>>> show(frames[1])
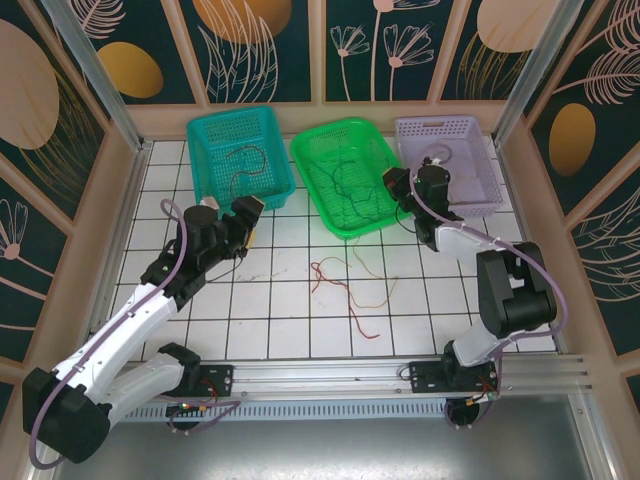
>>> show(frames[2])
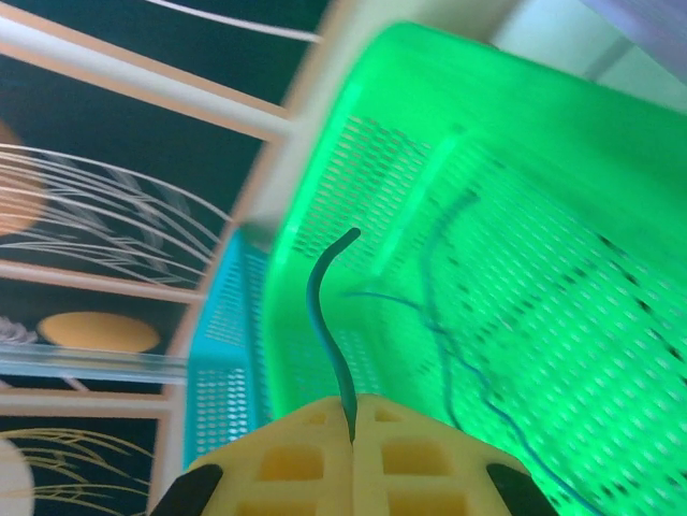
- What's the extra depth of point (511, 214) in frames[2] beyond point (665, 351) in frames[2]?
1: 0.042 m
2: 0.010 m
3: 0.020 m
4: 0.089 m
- 4
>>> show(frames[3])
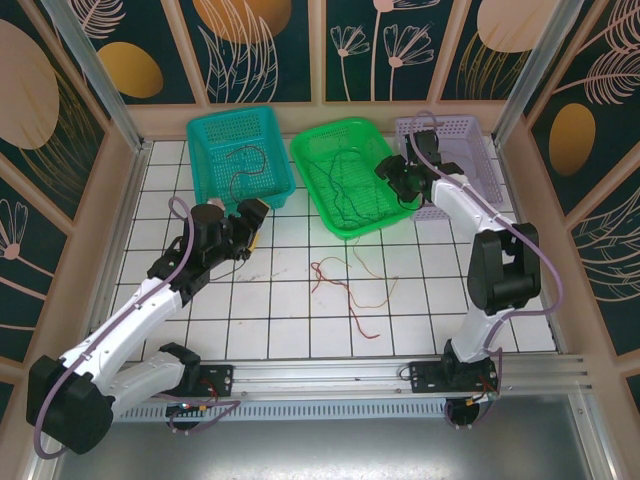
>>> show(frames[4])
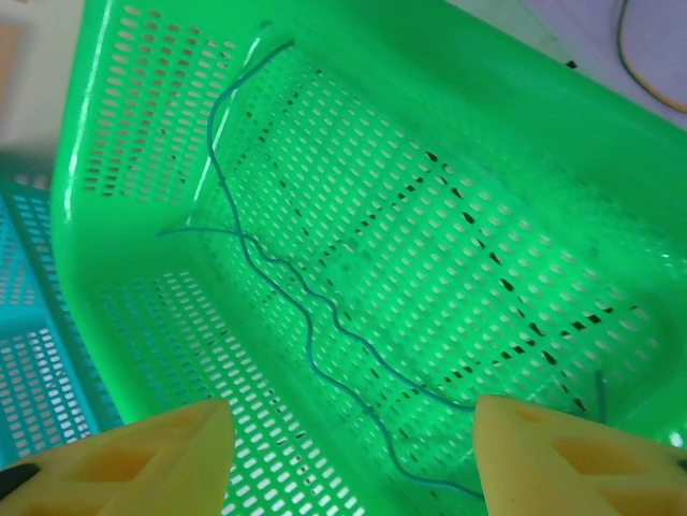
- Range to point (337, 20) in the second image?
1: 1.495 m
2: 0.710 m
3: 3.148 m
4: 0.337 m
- 4
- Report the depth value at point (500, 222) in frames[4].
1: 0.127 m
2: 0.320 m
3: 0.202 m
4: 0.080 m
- 3
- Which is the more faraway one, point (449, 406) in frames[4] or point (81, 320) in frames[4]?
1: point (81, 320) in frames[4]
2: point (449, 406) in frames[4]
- 1
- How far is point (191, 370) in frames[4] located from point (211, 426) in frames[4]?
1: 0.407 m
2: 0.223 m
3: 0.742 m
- 2
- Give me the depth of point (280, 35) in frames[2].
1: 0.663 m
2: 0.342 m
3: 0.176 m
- 2
